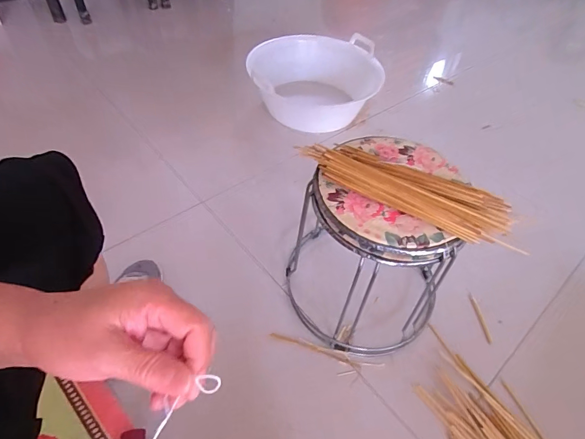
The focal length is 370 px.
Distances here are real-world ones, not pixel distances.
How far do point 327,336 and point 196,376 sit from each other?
0.61m

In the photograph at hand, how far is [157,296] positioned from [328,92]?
1365mm

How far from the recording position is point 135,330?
23.2 centimetres

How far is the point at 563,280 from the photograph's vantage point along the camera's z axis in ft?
3.13

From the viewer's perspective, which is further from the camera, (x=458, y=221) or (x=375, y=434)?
(x=375, y=434)

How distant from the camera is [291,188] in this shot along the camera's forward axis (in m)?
1.09

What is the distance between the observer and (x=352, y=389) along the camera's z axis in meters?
0.74

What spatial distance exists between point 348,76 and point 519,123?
2.181 feet

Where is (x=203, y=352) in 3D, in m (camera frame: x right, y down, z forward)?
(-0.054, 0.082, 0.230)

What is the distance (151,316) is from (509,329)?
87.6cm

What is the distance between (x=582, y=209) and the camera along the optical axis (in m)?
1.10

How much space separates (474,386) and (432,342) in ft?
0.37

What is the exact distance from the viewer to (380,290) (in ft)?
2.88

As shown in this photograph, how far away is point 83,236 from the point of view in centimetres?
50.2

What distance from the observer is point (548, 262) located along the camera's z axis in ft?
3.21

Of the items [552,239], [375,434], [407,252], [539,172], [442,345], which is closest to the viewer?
[407,252]

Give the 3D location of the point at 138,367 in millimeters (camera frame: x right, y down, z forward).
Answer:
(-89, 86, 219)

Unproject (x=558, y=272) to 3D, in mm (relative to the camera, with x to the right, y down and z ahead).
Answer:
(718, 141, 965)

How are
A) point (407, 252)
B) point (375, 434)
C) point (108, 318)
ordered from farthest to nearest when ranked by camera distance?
point (375, 434) > point (407, 252) > point (108, 318)

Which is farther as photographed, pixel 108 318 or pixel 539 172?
pixel 539 172

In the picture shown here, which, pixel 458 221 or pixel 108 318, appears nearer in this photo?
pixel 108 318

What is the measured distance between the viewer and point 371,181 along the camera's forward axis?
61.2cm

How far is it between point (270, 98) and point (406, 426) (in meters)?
1.01
